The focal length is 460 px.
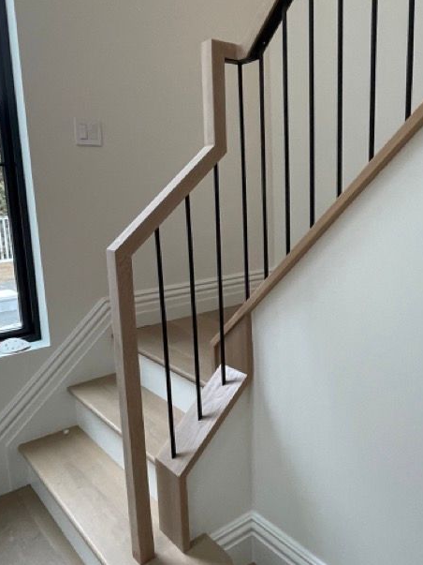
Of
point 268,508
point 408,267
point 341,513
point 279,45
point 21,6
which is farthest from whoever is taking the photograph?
point 279,45

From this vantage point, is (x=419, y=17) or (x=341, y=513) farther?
(x=419, y=17)

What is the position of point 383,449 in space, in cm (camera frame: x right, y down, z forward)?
(43, 41, 110)

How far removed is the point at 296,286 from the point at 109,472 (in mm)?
1112

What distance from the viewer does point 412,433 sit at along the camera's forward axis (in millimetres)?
1024

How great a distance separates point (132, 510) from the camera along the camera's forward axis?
1349 millimetres

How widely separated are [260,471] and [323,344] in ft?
1.95

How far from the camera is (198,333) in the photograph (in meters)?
2.10

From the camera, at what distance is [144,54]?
2199mm

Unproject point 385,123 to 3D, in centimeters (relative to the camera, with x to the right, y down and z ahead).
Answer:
(80, -72, 196)

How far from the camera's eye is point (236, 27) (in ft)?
8.06

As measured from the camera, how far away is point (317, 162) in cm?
227

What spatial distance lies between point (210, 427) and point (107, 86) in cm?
156

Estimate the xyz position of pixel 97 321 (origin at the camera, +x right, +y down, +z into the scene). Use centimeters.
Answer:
(-50, 18, 228)

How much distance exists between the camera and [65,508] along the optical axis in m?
1.69

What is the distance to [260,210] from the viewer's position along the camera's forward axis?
2.69 m

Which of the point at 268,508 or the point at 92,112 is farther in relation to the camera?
the point at 92,112

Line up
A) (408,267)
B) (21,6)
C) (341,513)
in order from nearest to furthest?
(408,267)
(341,513)
(21,6)

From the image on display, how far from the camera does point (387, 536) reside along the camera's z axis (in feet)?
3.74

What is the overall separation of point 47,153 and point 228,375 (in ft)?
4.05

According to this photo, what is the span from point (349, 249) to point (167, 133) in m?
1.51

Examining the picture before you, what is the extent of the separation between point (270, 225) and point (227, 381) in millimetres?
1395
